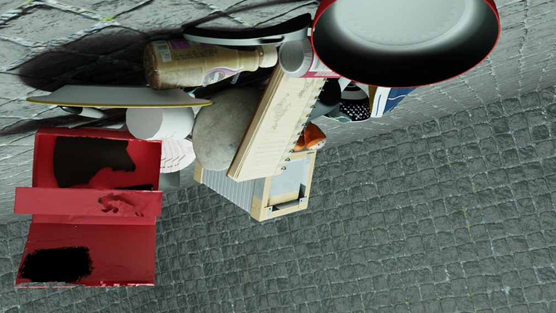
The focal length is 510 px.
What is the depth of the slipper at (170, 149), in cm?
97.5
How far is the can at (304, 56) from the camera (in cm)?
73.0
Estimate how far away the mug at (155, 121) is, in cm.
85.3
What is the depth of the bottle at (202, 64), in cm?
63.5
